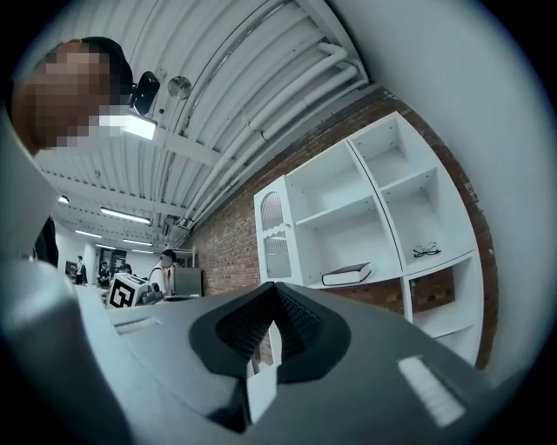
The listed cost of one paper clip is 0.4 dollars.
[request] Along the viewing direction, how far away is the book near (346, 275)? (in mm)
[reply] Approx. 434 millimetres
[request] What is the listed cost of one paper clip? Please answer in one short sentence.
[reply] The listed cost of one paper clip is 0.4 dollars.
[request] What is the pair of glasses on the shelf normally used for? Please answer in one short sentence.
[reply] Glasses are normally worn over the eyes to help a person see or to protect the eyes.
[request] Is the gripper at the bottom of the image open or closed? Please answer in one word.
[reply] Closed
[request] Judging from the image, how far is the book near (346, 275) from the spot at (183, 259)? (in mm)
[reply] Approx. 4034 millimetres
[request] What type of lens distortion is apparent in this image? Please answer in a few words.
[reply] Strong wide-angle fisheye distortion
[request] Estimate the distance from the camera to the spot at (331, 134). (in mm)
[reply] Approx. 950 millimetres
[request] Quick one: depth of the spot at (205, 233)? (in mm)
[reply] Approx. 2489 millimetres
